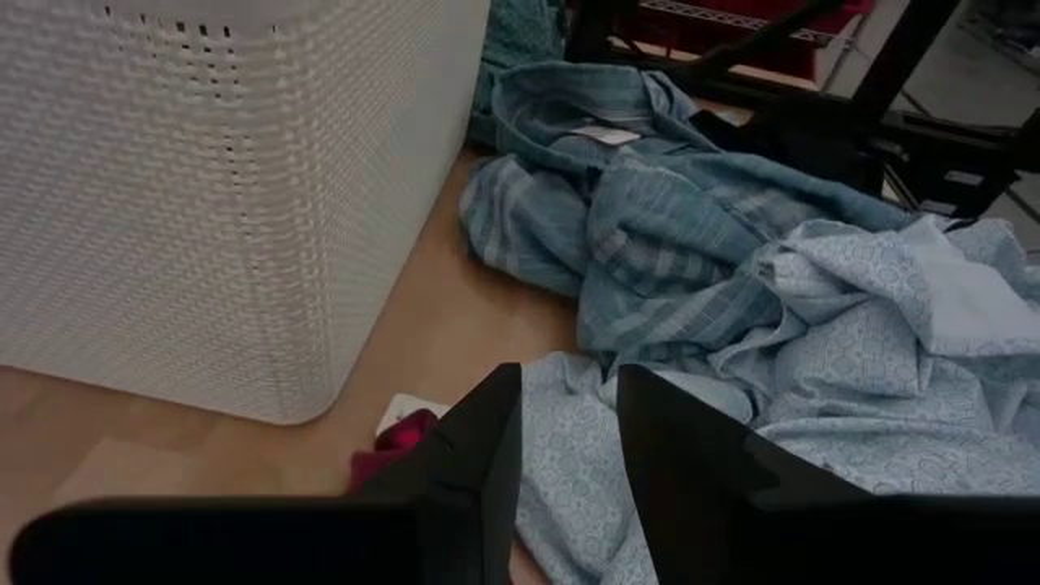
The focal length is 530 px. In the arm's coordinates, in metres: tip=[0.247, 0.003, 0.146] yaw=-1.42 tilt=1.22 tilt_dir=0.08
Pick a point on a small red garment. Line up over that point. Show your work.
Small red garment: at (387, 439)
Going straight down, the gripper lands: below the picture
Offset right in the picture ≈ -0.049 m
Offset up in the picture ≈ 0.066 m
Picture right, in the arm's axes = (cos(yaw), sin(yaw)) = (cos(-1.42), sin(-1.42)) = (0.150, -0.989)
Picture up, in the arm's axes = (-sin(yaw), cos(yaw)) = (0.989, 0.150)
Move = offset right × picture right + offset up × picture up = -0.049 × (0.150, -0.989) + 0.066 × (0.989, 0.150) = (0.058, 0.058) m
New position = tip + move = (0.247, 0.003) + (0.058, 0.058) = (0.305, 0.061) m
Distance to move = √(0.058² + 0.058²) = 0.082 m
Lined up before moving (within 0.02 m)? 0.082 ≥ 0.02, so no
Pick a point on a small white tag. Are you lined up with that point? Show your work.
Small white tag: at (605, 135)
Going straight down, the gripper lands: below the picture
Offset right in the picture ≈ 0.064 m
Offset up in the picture ≈ 0.308 m
Picture right, in the arm's axes = (cos(yaw), sin(yaw)) = (cos(-1.42), sin(-1.42)) = (0.150, -0.989)
Picture up, in the arm's axes = (-sin(yaw), cos(yaw)) = (0.989, 0.150)
Move = offset right × picture right + offset up × picture up = 0.064 × (0.150, -0.989) + 0.308 × (0.989, 0.150) = (0.314, -0.017) m
New position = tip + move = (0.247, 0.003) + (0.314, -0.017) = (0.561, -0.014) m
Distance to move = √(0.314² + (-0.017)²) = 0.314 m
Lined up (within 0.02 m)? 0.314 ≥ 0.02, so no
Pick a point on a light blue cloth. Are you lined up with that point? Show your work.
Light blue cloth: at (836, 317)
Going straight down, the gripper lands: below the picture
Offset right in the picture ≈ 0.142 m
Offset up in the picture ≈ 0.103 m
Picture right, in the arm's axes = (cos(yaw), sin(yaw)) = (cos(-1.42), sin(-1.42)) = (0.150, -0.989)
Picture up, in the arm's axes = (-sin(yaw), cos(yaw)) = (0.989, 0.150)
Move = offset right × picture right + offset up × picture up = 0.142 × (0.150, -0.989) + 0.103 × (0.989, 0.150) = (0.123, -0.125) m
New position = tip + move = (0.247, 0.003) + (0.123, -0.125) = (0.370, -0.122) m
Distance to move = √(0.123² + (-0.125)²) = 0.175 m
Lined up (within 0.02 m)? 0.175 ≥ 0.02, so no
